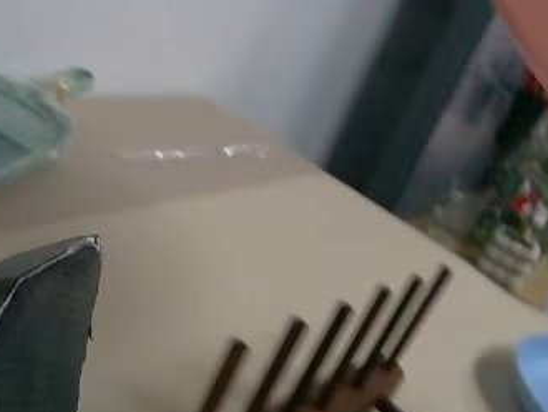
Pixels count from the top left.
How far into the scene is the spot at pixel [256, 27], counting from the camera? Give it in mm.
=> 863 mm
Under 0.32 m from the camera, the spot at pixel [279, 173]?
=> no
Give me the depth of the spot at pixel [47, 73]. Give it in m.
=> 0.633 m
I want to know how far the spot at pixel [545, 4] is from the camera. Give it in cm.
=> 29.1 cm
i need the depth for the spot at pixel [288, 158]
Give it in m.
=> 0.769 m
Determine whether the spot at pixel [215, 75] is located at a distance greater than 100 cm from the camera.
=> no
